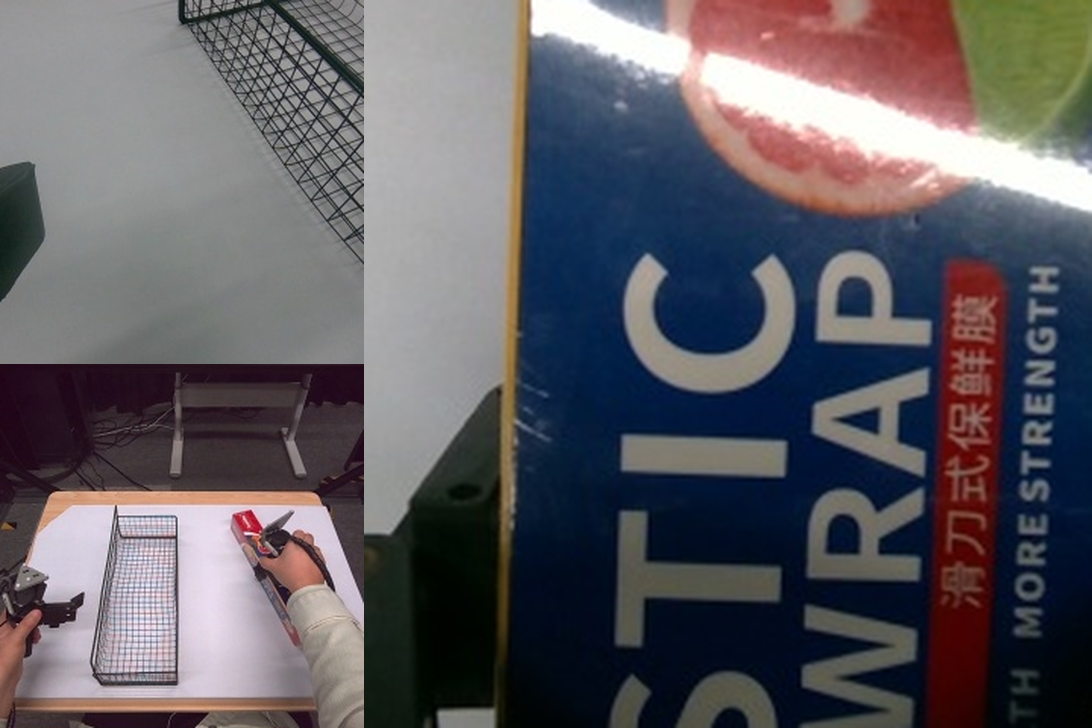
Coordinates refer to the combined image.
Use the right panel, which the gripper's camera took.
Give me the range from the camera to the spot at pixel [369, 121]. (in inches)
Approx. 4.4 inches
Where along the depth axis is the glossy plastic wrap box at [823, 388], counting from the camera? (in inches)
Approx. 2.2 inches
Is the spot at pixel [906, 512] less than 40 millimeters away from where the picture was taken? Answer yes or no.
No
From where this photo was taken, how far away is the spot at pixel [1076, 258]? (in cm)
Approx. 5.7 centimeters
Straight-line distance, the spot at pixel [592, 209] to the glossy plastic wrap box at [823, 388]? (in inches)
Approx. 0.9 inches
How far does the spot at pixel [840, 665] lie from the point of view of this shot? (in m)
Approx. 0.056 meters
